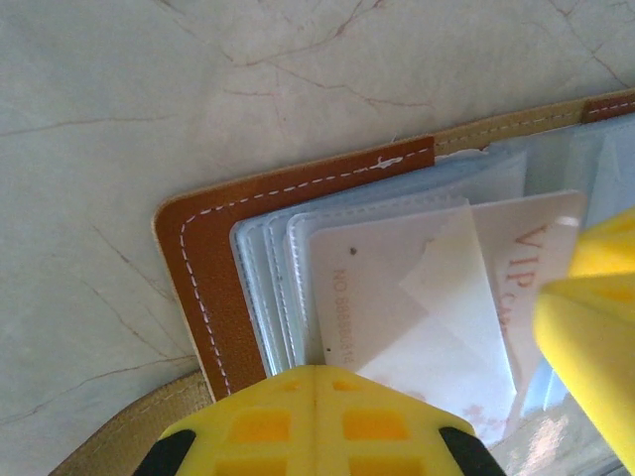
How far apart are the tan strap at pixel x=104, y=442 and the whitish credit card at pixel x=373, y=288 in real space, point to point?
7 cm
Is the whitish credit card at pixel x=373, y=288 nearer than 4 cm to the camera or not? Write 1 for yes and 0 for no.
0
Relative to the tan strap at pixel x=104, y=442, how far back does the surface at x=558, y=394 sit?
4 cm
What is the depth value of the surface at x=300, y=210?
7 cm
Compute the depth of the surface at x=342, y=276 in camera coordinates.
8 cm
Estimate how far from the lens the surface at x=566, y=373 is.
7 cm
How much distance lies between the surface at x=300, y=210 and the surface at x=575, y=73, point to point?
8 cm
